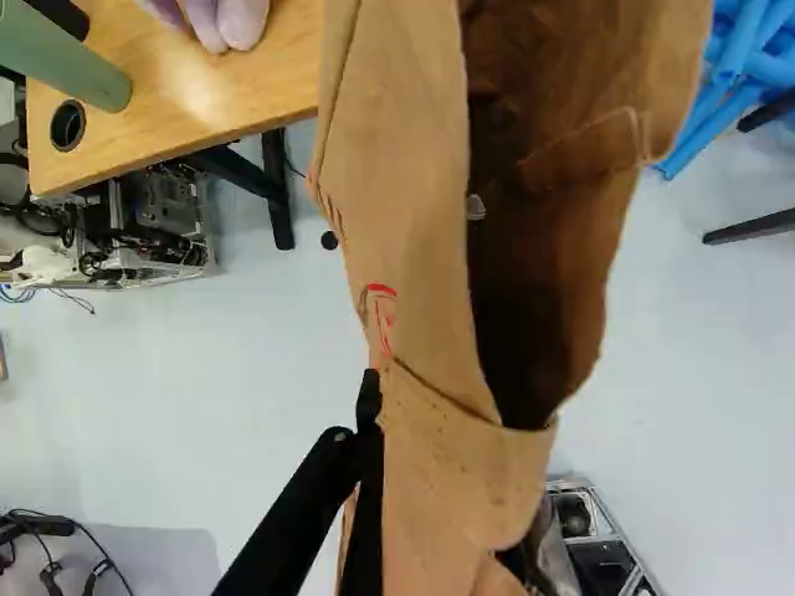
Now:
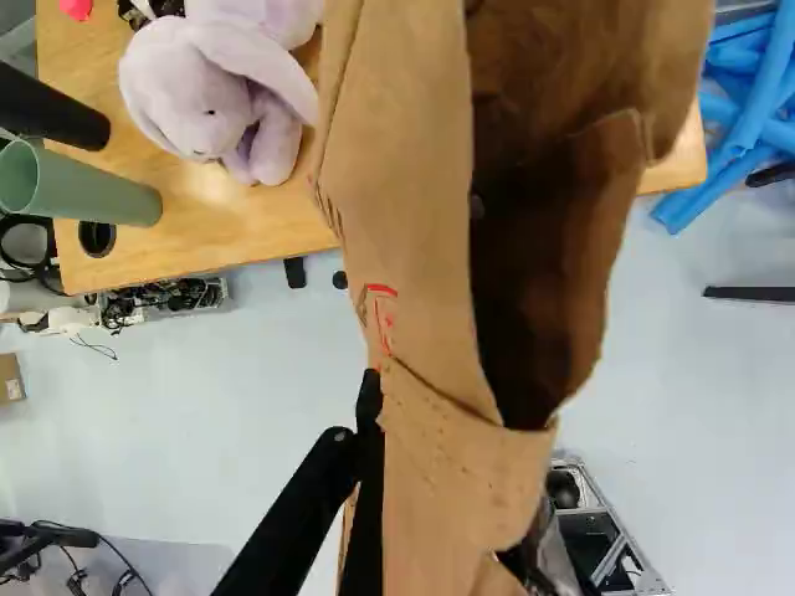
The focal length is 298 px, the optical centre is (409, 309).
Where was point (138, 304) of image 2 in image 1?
[116, 246]
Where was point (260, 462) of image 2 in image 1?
[245, 436]
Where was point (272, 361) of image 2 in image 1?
[259, 328]
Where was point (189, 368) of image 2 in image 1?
[174, 338]
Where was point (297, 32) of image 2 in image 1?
out of view
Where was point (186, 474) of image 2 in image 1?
[168, 453]
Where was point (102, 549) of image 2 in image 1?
[79, 538]
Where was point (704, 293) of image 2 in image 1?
[705, 240]
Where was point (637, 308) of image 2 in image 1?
[635, 258]
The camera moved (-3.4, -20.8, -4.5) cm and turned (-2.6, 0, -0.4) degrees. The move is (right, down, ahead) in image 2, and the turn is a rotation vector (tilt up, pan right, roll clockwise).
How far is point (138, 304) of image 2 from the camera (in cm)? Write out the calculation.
In image 1: (116, 246)
Lens distortion: small
With the camera's turn undone = (116, 246) rotated by (2.6, 0, 0.4) degrees = (113, 230)
Disparity in y = 230 - 304 = -74 px
Pixels from centre = 230 - 309 = -79 px
Depth = (focal length · move down - pixels from centre · move ahead) / disparity = (298 · (-20.8) - (-79) · (-4.5)) / (-74) = (-6198.4 - 355.5) / (-74) = -6553.9 / (-74) = 88.6 cm
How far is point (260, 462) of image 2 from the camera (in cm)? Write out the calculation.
In image 1: (245, 436)
Lens distortion: small
With the camera's turn undone = (245, 436) rotated by (2.6, 0, 0.4) degrees = (247, 419)
Disparity in y = 419 - 462 = -43 px
Pixels from centre = 419 - 309 = 110 px
Depth = (focal length · move down - pixels from centre · move ahead) / disparity = (298 · (-20.8) - 110 · (-4.5)) / (-43) = (-6198.4 - (-495)) / (-43) = -5703.4 / (-43) = 132.6 cm
